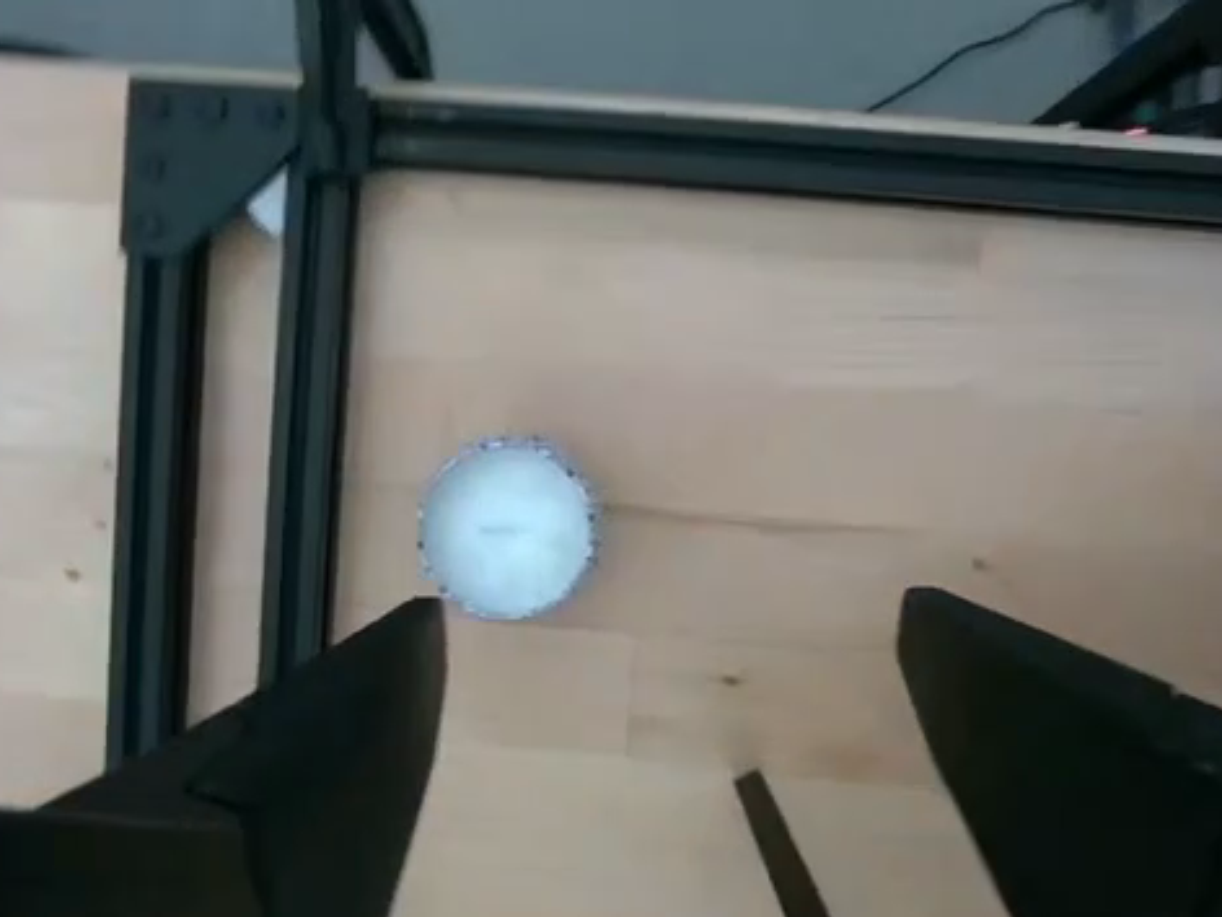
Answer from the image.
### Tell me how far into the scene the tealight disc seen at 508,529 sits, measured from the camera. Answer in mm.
258 mm

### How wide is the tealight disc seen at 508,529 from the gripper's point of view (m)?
0.057 m

